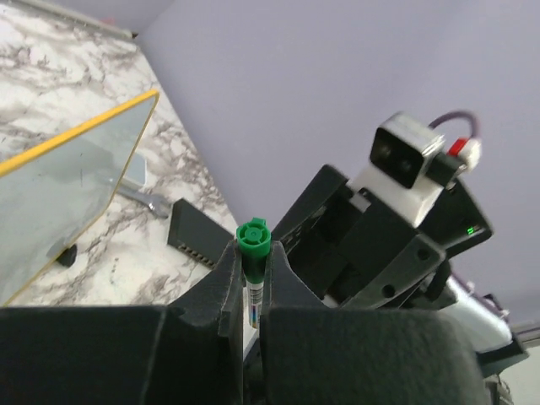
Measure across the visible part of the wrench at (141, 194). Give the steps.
Physical span: about 9.5 cm
Edges: (125, 185), (169, 211)
Span in pixels = sqrt((169 - 125)^2 + (211 - 185)^2) = 51 px
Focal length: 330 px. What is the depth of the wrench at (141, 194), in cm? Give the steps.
Distance from the camera = focal length * physical span / span in pixels = 330 * 9.5 / 51 = 61.5 cm
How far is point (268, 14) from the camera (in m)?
0.723
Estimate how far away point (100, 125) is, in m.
0.277
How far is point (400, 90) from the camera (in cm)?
67.2
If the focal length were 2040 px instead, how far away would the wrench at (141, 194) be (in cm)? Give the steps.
Distance from the camera = focal length * physical span / span in pixels = 2040 * 9.5 / 51 = 380.0 cm
